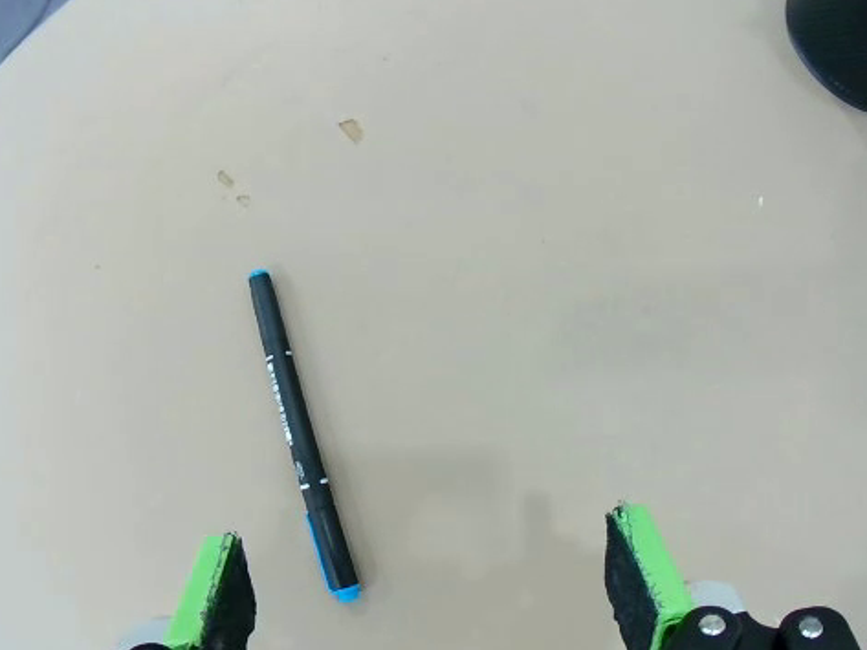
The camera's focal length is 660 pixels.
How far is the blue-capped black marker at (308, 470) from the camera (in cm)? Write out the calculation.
True size ≈ 13.1 cm
Edge pixels: (252, 273), (347, 602)
Size in the image = √((347 - 252)² + (602 - 273)²) = 342 px
Depth = focal length × true size / size in the image = 660 × 13.1 / 342 = 25.3 cm
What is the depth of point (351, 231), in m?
0.26
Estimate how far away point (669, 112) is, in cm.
24.2
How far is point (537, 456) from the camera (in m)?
0.24
